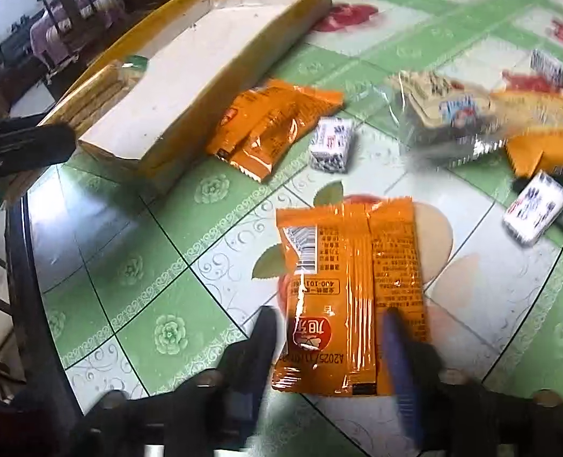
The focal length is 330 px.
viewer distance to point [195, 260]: 171 millimetres
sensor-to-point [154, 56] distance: 334 millimetres
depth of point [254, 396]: 79 millimetres
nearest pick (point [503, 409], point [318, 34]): point [503, 409]
